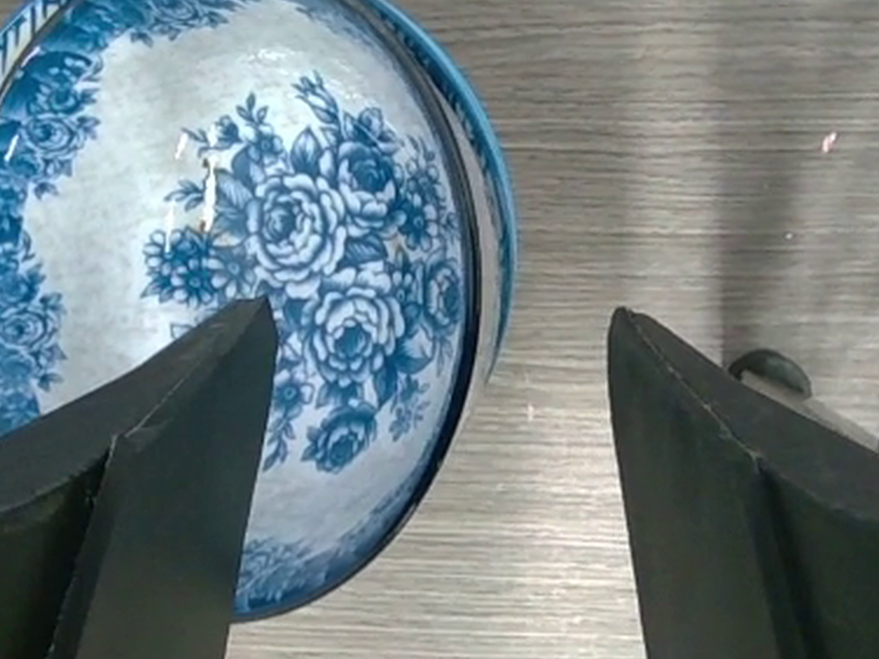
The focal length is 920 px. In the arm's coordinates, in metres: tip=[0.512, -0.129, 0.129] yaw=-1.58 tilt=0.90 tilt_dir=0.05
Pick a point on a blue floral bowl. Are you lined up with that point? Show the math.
Blue floral bowl: pixel (220, 127)
Spot straight below the gripper: (449, 307)
Error right in the image ≈ -0.047 m
Error up in the image ≈ 0.036 m
Image right, in the arm's axes = (cos(yaw), sin(yaw)) = (cos(-1.58), sin(-1.58)) = (-0.009, -1.000)
Image up, in the arm's axes = (-sin(yaw), cos(yaw)) = (1.000, -0.009)
Move = error right * image right + error up * image up = -0.047 * (-0.009, -1.000) + 0.036 * (1.000, -0.009) = (0.036, 0.047) m
New position = tip + move = (0.512, -0.129) + (0.036, 0.047) = (0.548, -0.082) m
Length of the move = sqrt(0.036^2 + 0.047^2) = 0.059 m
Lined up (within 0.02 m)? 0.059 >= 0.02, so no
